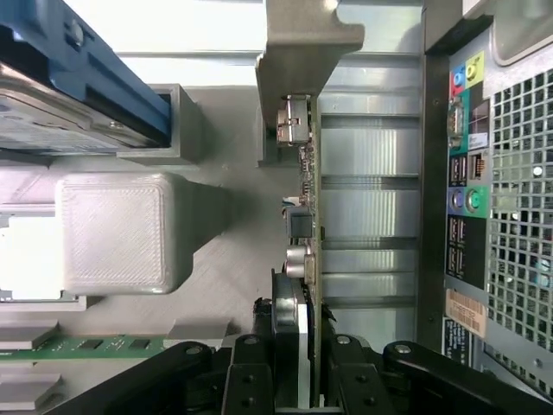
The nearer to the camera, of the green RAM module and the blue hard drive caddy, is the blue hard drive caddy.
